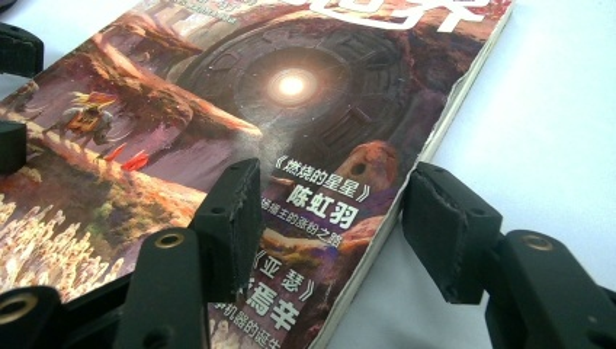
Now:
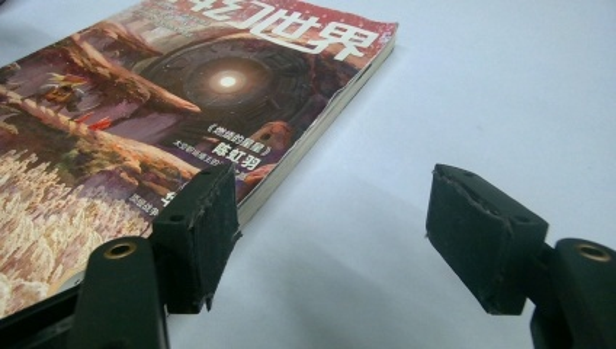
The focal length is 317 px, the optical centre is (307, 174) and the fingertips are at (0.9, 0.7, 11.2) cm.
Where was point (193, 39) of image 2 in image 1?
[239, 26]
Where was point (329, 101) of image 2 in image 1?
[447, 97]
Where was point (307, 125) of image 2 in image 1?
[420, 142]
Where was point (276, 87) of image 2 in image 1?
[361, 89]
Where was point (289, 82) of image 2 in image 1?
[378, 77]
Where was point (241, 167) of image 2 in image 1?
[331, 224]
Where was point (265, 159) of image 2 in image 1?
[364, 207]
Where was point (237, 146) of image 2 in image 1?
[320, 188]
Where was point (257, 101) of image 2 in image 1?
[338, 113]
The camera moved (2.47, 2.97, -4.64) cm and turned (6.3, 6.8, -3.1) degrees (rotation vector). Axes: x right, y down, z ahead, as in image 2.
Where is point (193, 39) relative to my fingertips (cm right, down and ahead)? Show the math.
Match in image 1: (239, 26)
Lens distortion: small
Without the rotation = (239, 26) rotated by (-6.3, -6.8, 3.1) degrees = (210, 58)
Disparity in y = 58 − 39 = 19 px
Pixels from centre = 58 − 174 = -116 px
Depth = (focal length × move down − pixels from centre × move ahead) / disparity = (317 × 2.97 − (-116) × (-4.64)) / 19 = (941.49 − 538.24) / 19 = 403.25 / 19 = 21.2 cm
Right of the camera = (x − centre x) × depth / focal length = (193 − 307) × 21.2 / 317 = -7.6 cm
Down from the camera = (y − centre y) × depth / focal length = (39 − 174) × 21.2 / 317 = -9.0 cm
From the fingertips = (right, down, depth) − fingertips = (-7.6, -9.0, 21.2) − (0.9, 0.7, 11.2) = (-8.5, -9.7, 10.0) cm
Between the fingers? no
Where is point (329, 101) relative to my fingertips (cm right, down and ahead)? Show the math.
Match in image 1: (447, 97)
Lens distortion: small
Without the rotation = (447, 97) rotated by (-6.3, -6.8, 3.1) degrees = (405, 142)
Disparity in x = 405 − 329 = 76 px
Pixels from centre = 405 − 307 = 98 px
Depth = (focal length × move right − pixels from centre × move ahead) / disparity = (317 × 2.47 − 98 × (-4.64)) / 76 = (782.99 − (-454.72)) / 76 = 1237.71 / 76 = 16.3 cm
Right of the camera = (x − centre x) × depth / focal length = (329 − 307) × 16.3 / 317 = 1.1 cm
Down from the camera = (y − centre y) × depth / focal length = (101 − 174) × 16.3 / 317 = -3.8 cm
From the fingertips = (right, down, depth) − fingertips = (1.1, -3.8, 16.3) − (0.9, 0.7, 11.2) = (0.2, -4.5, 5.1) cm
Between the fingers? no
